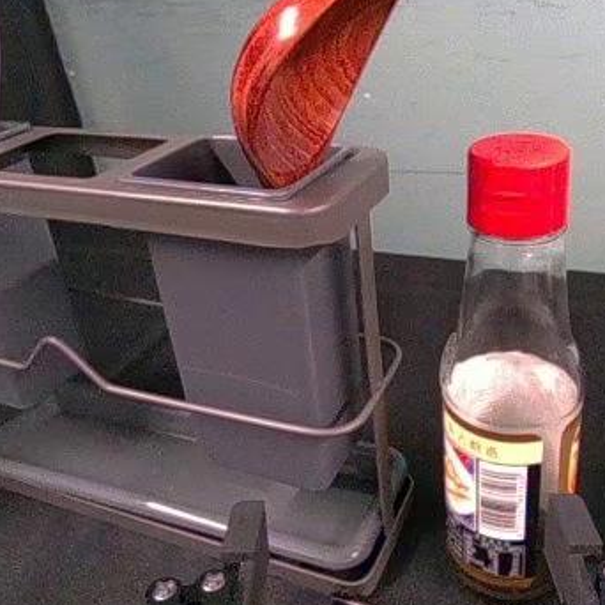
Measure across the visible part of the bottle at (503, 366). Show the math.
True size ≈ 4.3 cm
Endpoints: (441, 366), (579, 366)
Size in the image = 579 − 441 = 138 px
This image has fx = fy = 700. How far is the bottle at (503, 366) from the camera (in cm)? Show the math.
Depth = focal length × true size / size in the image = 700 × 4.3 / 138 = 21.8 cm
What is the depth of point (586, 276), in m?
0.47
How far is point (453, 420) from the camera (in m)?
0.23
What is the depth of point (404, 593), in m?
0.26
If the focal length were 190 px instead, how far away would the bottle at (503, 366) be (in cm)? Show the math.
Depth = focal length × true size / size in the image = 190 × 4.3 / 138 = 5.9 cm
